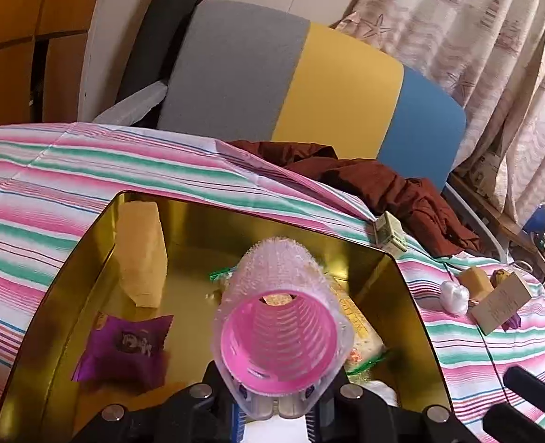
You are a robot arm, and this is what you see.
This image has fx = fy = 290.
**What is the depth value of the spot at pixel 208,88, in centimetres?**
Estimated at 83.3 centimetres.

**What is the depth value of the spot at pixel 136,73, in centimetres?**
Estimated at 84.0 centimetres.

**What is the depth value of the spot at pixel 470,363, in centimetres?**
Estimated at 25.2 centimetres.

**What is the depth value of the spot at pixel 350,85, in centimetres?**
Estimated at 86.9 centimetres.

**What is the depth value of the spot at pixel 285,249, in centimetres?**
Estimated at 9.8 centimetres.

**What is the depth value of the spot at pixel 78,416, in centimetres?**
Estimated at 11.6 centimetres.

